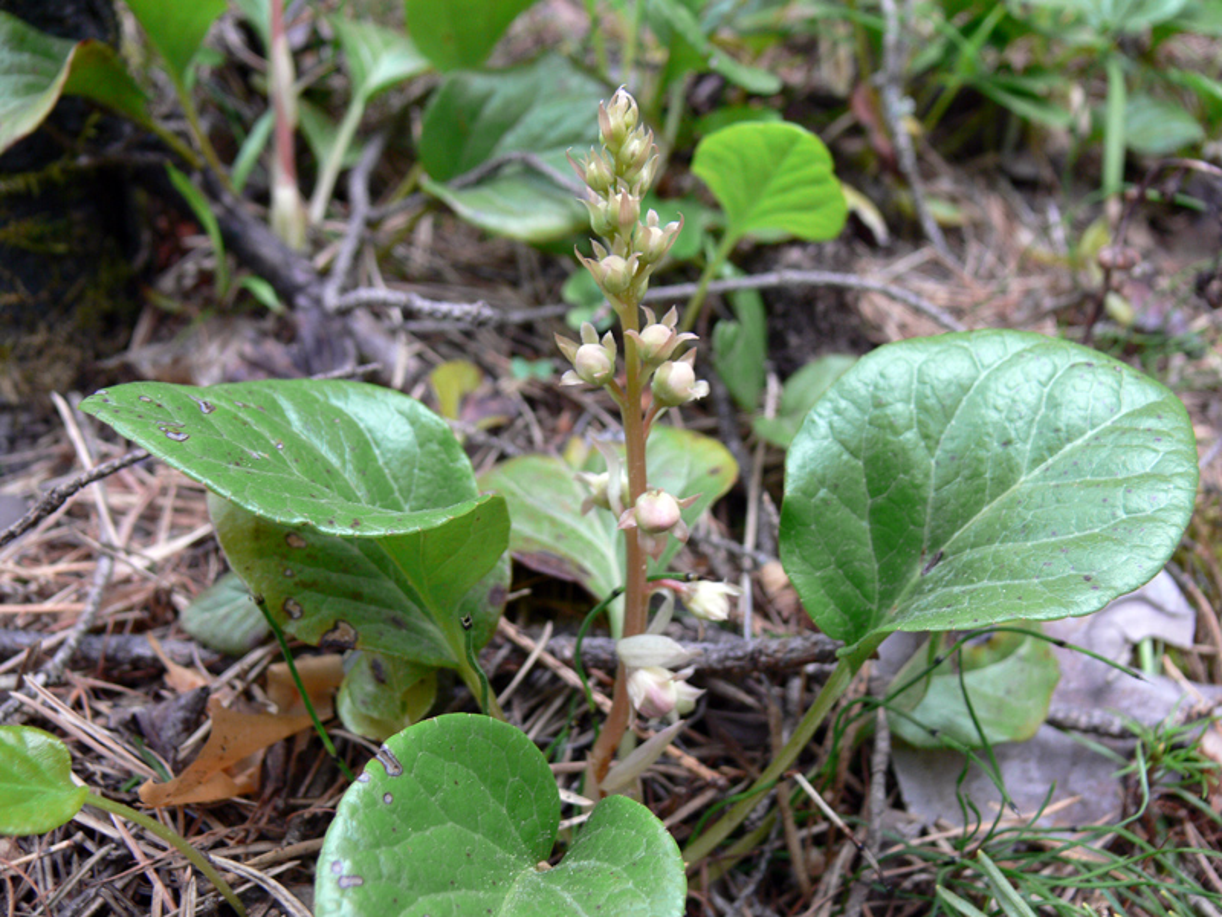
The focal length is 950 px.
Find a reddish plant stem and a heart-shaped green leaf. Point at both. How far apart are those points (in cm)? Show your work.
Reddish plant stem: at (633, 557), depth ≈ 13.7 cm
Heart-shaped green leaf: at (304, 453), depth ≈ 13.7 cm
Difference across the image ≈ 5.0 cm
Depth difference = 13.7 − 13.7 = 0.0 cm
Distance = √(difference across the image² + depth difference²) = √(5.0² + 0.0²) = 5.0 cm
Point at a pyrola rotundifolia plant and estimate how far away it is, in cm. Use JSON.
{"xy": [666, 388], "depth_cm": 12.7}
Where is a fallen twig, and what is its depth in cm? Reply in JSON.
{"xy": [810, 280], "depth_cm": 23.1}
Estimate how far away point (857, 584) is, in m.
0.148
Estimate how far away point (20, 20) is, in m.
0.197
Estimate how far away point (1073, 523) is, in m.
0.135
